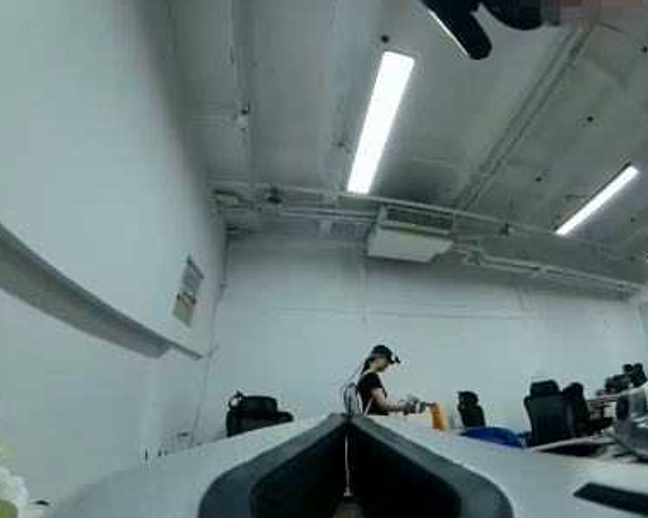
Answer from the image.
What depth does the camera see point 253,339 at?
Approx. 272.5 cm
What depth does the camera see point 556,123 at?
Approx. 210.2 cm
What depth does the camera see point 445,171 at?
Approx. 271.3 cm
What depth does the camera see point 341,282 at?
Approx. 317.9 cm
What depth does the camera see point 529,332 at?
Approx. 311.0 cm
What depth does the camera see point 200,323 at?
Approx. 245.3 cm
